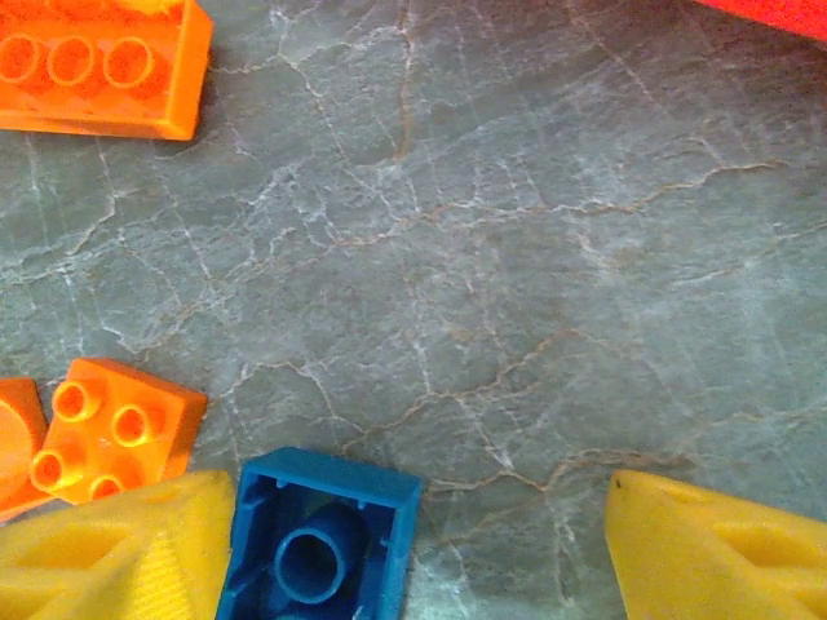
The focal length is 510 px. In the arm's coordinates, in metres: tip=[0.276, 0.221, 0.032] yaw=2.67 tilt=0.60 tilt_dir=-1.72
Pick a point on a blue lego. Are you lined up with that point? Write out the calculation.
Blue lego: pixel (323, 523)
Where the gripper would land if lowered straight down: (437, 475)
Offset right in the image: about -0.019 m
Offset up in the image: about -0.006 m
Image right, in the arm's axes = (cos(yaw), sin(yaw)) = (cos(2.67), sin(2.67)) = (-0.891, 0.454)
Image up, in the arm's axes = (-sin(yaw), cos(yaw)) = (-0.454, -0.891)
Move = offset right * image right + offset up * image up = -0.019 * (-0.891, 0.454) + (-0.006) * (-0.454, -0.891) = (0.020, -0.003) m
New position = tip + move = (0.276, 0.221) + (0.020, -0.003) = (0.296, 0.218) m
Distance to move = sqrt(0.020^2 + (-0.003)^2) = 0.02022 m
Lined up (within 0.02 m)? 0.02022 >= 0.02, so no
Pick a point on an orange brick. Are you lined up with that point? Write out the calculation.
Orange brick: pixel (124, 425)
Where the gripper would land if lowered straight down: (437, 475)
Offset right in the image: about -0.068 m
Offset up in the image: about 0.010 m
Image right, in the arm's axes = (cos(yaw), sin(yaw)) = (cos(2.67), sin(2.67)) = (-0.891, 0.454)
Image up, in the arm's axes = (-sin(yaw), cos(yaw)) = (-0.454, -0.891)
Move = offset right * image right + offset up * image up = -0.068 * (-0.891, 0.454) + 0.010 * (-0.454, -0.891) = (0.056, -0.040) m
New position = tip + move = (0.276, 0.221) + (0.056, -0.040) = (0.332, 0.181) m
Distance to move = sqrt(0.056^2 + (-0.040)^2) = 0.069 m
Lined up (within 0.02 m)? 0.069 >= 0.02, so no
